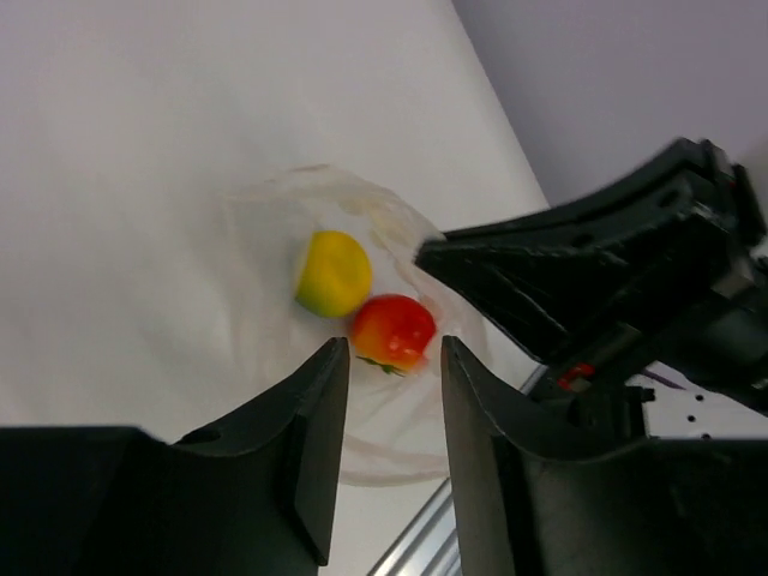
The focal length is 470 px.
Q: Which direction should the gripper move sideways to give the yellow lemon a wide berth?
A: Right
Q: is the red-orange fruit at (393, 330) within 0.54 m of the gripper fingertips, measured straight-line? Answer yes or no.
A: Yes
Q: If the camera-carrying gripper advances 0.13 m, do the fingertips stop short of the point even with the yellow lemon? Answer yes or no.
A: Yes
